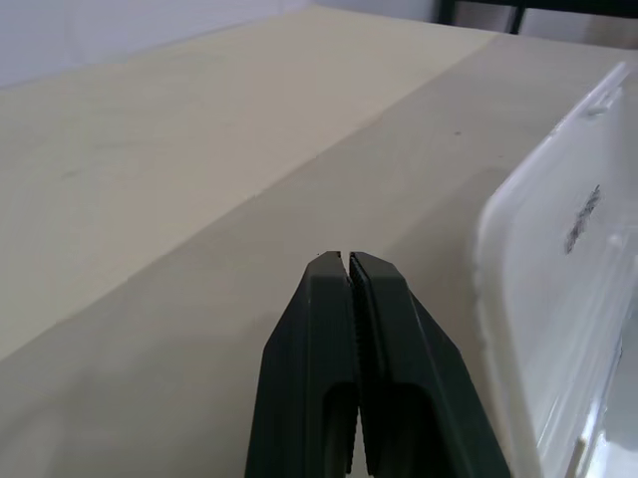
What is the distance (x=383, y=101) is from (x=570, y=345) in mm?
292

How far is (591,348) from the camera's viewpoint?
0.532 ft

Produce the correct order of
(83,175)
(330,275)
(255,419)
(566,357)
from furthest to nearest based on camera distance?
(83,175) > (566,357) > (330,275) > (255,419)

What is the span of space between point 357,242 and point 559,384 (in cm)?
11.0

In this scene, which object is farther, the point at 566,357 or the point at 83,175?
the point at 83,175

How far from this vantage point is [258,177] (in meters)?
0.264

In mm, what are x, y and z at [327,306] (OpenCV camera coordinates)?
(1, 12, 70)

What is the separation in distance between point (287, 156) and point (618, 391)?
230 millimetres

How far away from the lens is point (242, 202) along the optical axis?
241 mm

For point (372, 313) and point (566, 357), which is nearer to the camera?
point (372, 313)

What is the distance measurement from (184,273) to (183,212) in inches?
2.10

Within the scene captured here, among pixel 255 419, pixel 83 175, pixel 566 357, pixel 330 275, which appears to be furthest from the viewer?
pixel 83 175

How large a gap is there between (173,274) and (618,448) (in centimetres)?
19.2

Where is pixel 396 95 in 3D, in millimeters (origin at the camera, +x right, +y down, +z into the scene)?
(77, -146, 393)

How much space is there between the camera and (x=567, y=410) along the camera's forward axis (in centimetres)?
14.1

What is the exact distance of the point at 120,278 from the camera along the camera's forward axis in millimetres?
189

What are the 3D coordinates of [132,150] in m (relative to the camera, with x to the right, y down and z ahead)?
(-0.140, -0.067, 0.292)

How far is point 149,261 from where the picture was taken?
19.9cm

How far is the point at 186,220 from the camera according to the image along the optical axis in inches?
8.91

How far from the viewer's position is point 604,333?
170 millimetres

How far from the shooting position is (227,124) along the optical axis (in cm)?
33.1

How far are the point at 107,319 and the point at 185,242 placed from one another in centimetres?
5.7
